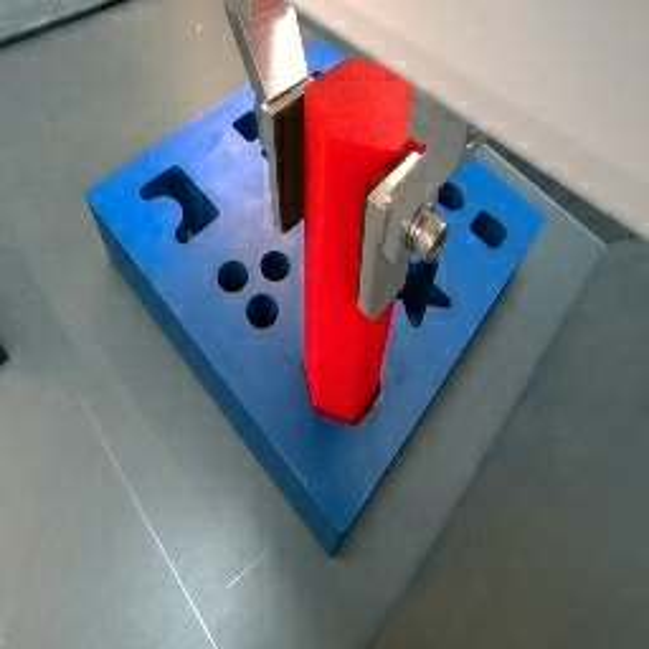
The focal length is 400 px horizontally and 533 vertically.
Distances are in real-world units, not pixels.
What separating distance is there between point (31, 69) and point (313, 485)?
41.8 centimetres

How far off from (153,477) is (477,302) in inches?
8.47

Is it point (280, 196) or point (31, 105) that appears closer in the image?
point (280, 196)

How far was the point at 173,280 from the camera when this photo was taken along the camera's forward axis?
0.234 m

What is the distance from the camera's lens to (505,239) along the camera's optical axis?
0.275 meters

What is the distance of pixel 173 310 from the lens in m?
0.226

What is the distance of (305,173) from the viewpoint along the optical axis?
0.143m

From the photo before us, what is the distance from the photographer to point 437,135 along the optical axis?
0.323 ft

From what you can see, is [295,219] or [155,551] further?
[155,551]

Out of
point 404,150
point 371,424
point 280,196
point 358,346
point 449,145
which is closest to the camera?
point 449,145

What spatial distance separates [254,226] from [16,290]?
0.180 meters

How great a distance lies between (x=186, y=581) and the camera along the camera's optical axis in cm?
21.5

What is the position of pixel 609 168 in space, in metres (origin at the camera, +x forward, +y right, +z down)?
(0.060, 0.045, -0.018)

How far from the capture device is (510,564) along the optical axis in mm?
195

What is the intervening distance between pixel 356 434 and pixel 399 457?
62 mm

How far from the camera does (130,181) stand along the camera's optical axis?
0.262 m

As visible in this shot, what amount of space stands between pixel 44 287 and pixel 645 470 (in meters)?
0.377

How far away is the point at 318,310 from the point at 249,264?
8.7cm

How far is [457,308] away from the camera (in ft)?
0.805

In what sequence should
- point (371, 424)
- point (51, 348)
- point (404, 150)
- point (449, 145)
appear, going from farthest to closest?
point (51, 348)
point (371, 424)
point (404, 150)
point (449, 145)

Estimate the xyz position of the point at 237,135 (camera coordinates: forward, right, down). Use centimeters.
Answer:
(28.8, -5.8, -10.3)

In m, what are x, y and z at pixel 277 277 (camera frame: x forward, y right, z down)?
(0.261, -0.026, -0.023)

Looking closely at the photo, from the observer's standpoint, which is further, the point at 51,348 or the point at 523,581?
the point at 51,348
